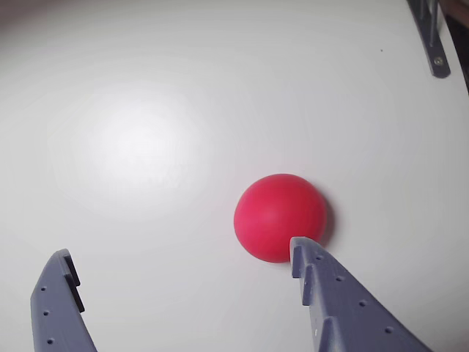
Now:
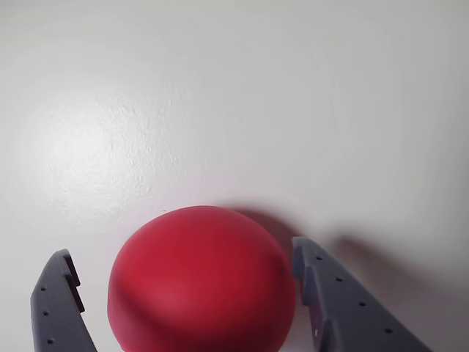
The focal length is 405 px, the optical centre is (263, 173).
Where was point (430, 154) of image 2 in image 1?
[408, 180]
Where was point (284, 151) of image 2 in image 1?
[333, 164]
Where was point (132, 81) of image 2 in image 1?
[258, 110]
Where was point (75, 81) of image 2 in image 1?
[223, 101]
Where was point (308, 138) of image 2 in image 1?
[346, 160]
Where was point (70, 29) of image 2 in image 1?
[221, 67]
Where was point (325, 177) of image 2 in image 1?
[351, 181]
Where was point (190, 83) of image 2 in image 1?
[291, 119]
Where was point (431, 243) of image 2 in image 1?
[402, 228]
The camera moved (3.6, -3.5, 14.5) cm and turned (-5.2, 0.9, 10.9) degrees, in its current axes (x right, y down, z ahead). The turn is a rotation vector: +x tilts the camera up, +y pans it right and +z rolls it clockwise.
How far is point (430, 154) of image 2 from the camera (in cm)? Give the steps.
Match in image 1: (408, 180)
Lens distortion: too large to triangulate
Depth ≈ 16.5 cm
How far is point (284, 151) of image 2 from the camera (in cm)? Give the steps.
Match in image 1: (333, 164)
Lens distortion: small
Without the rotation = (333, 164) rotated by (5.2, -0.9, -10.9) degrees = (321, 115)
Parallax in x = 321 - 284 = 37 px
Pixels from centre = 321 - 263 = 58 px
Depth = (focal length * move right - pixels from centre * move ahead) / parallax = (405 * 3.6 - 58 * 14.5) / 37 = (1458 - 841) / 37 = 617 / 37 = 16.7 cm
